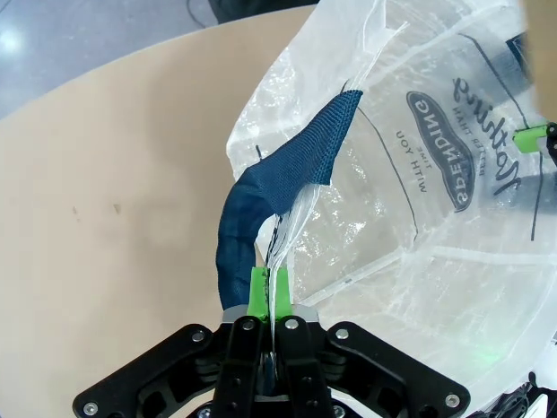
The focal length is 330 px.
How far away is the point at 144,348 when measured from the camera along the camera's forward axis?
0.37 m

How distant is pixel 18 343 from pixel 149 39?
1312 millimetres

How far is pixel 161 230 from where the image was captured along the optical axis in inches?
14.86

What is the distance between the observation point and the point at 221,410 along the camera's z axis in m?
0.07

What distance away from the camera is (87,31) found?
3.797ft

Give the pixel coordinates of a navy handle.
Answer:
(282, 186)

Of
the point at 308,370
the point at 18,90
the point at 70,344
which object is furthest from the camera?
the point at 18,90

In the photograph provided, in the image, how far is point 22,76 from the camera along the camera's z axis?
42.93 inches

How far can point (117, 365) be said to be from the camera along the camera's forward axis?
35.8cm

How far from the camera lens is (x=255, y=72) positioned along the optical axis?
1.334ft

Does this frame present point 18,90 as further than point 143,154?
Yes

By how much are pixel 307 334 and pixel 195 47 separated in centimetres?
40.6

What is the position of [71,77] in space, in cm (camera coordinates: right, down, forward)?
(-91.1, -58.2, 114.6)

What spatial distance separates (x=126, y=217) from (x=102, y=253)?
0.183 ft

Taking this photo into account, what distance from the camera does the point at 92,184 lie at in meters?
0.36

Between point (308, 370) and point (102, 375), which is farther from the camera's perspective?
point (102, 375)

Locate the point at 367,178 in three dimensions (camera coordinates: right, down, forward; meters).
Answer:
(0.116, -0.041, 0.414)

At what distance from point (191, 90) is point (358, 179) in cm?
24.6
